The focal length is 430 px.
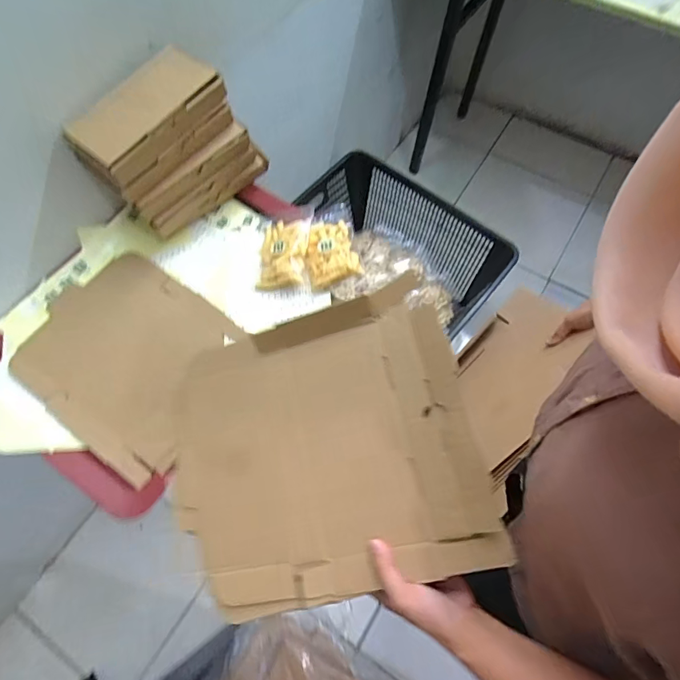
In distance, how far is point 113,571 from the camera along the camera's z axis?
1129 millimetres

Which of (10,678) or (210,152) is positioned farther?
(10,678)

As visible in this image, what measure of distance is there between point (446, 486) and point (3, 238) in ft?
2.321

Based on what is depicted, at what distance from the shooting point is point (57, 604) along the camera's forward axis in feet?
3.565

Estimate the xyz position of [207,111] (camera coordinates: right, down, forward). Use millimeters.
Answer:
(-183, -316, 593)

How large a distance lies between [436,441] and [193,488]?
0.848 ft

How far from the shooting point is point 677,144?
0.182 metres

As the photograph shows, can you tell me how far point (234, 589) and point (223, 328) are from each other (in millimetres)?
356

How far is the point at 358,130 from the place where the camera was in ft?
4.860

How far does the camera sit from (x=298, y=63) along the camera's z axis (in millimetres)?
1048

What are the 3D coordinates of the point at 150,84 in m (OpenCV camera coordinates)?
(-0.245, -0.330, 0.554)

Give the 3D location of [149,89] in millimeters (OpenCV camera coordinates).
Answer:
(-249, -327, 559)

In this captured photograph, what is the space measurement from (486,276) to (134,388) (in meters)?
0.987

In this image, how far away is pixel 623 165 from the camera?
1673 mm

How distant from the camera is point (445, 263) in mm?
1315

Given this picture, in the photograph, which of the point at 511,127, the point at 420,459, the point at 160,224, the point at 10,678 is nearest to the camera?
the point at 420,459

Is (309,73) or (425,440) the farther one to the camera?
(309,73)

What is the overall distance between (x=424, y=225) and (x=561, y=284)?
1.784 feet

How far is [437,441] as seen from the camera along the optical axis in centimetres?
37.0

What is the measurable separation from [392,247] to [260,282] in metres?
0.761

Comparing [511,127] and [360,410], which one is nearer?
[360,410]

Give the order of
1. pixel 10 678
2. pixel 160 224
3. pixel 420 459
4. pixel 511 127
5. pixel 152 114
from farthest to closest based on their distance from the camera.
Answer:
pixel 511 127, pixel 10 678, pixel 160 224, pixel 152 114, pixel 420 459

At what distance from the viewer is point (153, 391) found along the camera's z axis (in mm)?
613
